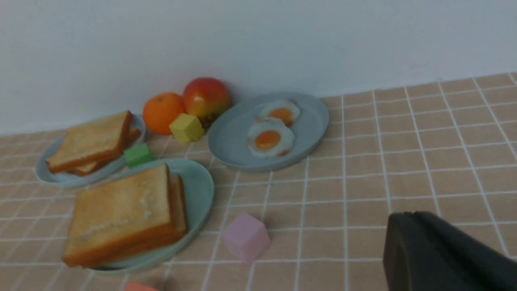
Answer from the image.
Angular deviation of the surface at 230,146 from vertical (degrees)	85 deg
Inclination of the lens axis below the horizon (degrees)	36 deg
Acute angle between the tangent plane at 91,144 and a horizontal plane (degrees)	3 deg
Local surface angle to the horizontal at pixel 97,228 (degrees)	2 deg
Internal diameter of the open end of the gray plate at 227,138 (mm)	174 mm
